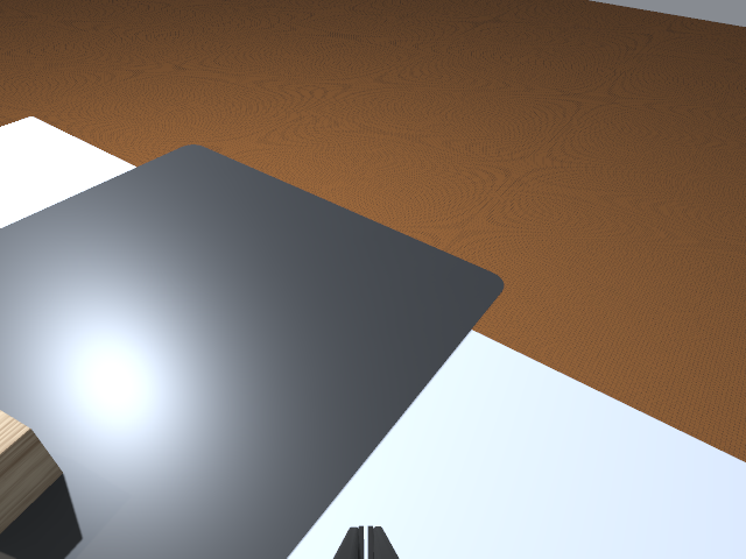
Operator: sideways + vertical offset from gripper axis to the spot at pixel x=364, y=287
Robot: The gripper is lined up with the spot at pixel x=364, y=287 once it moves 0.1 cm left and 6.7 cm up.
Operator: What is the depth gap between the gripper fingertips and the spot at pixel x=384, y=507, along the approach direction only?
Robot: The forward distance from the fingertips along the gripper's pointing direction to the spot at pixel x=384, y=507 is 5.8 cm.
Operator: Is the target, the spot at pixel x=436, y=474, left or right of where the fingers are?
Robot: Relative to the end effector, the spot at pixel x=436, y=474 falls on the right.
